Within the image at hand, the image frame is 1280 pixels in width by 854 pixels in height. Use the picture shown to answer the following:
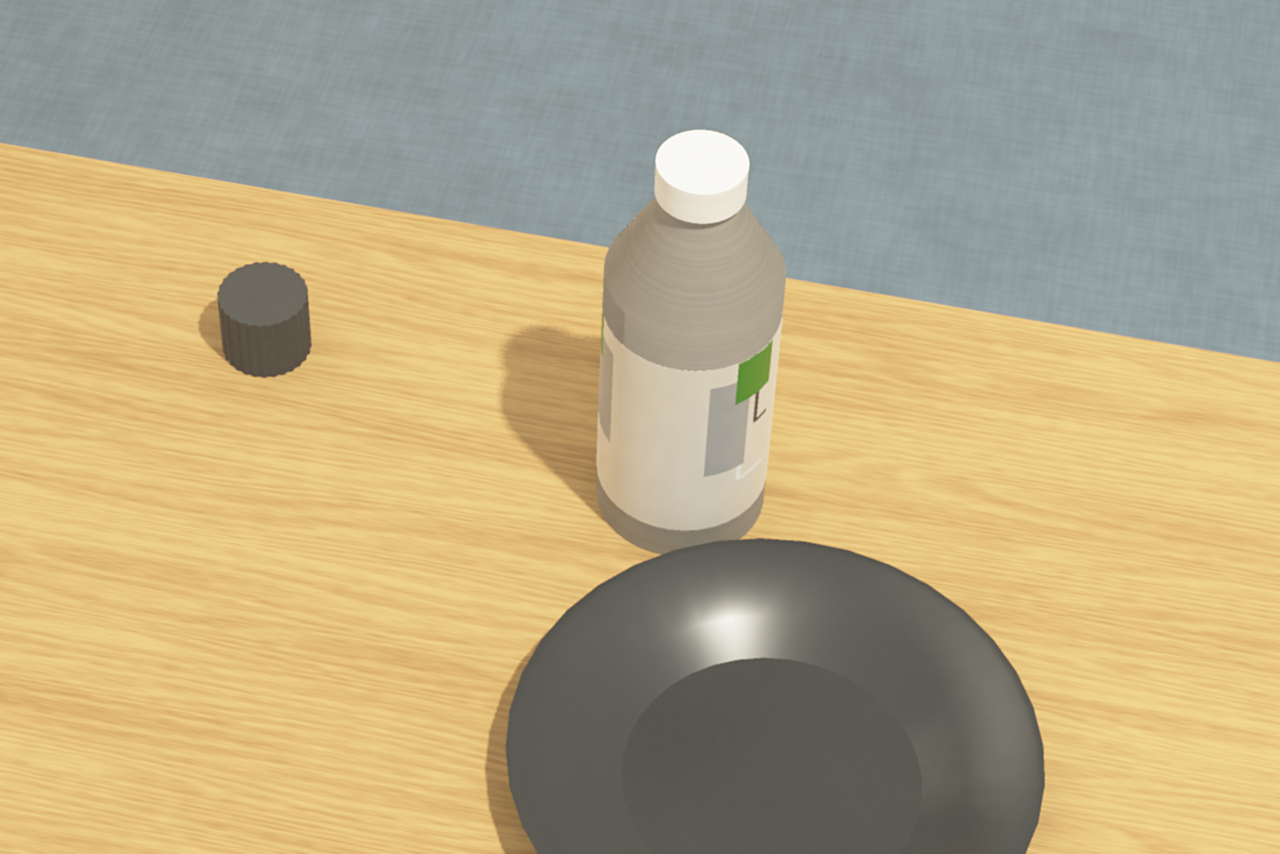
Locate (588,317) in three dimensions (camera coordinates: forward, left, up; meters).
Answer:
(1.125, 0.020, 0.042)

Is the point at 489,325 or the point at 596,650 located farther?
the point at 489,325

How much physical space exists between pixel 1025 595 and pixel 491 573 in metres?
0.190

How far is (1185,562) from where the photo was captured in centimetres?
105.5

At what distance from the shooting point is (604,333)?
99.5 centimetres

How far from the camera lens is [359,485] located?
1.065 metres

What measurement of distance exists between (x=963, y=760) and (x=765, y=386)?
14.3 centimetres

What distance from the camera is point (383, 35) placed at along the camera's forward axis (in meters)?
2.491

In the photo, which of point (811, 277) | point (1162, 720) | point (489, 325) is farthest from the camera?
point (811, 277)

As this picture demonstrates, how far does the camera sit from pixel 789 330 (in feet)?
3.689

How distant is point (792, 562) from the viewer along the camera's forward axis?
1023 mm

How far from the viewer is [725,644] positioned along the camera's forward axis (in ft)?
3.329

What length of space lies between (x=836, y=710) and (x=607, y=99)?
149.6cm

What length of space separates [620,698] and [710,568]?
0.192 feet

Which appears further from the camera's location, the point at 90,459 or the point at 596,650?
the point at 90,459

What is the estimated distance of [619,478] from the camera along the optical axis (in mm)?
1031

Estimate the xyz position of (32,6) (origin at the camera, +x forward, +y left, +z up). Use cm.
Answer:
(250.0, 51.8, 35.8)

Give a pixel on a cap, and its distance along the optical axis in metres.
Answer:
(264, 319), 1.080 metres
